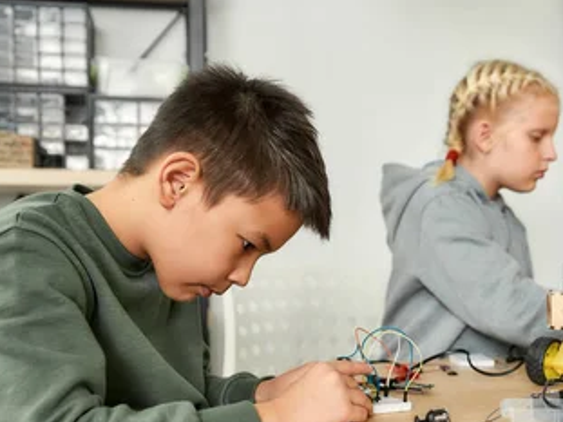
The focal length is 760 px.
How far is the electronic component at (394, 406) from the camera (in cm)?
81.7
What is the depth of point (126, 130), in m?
1.751
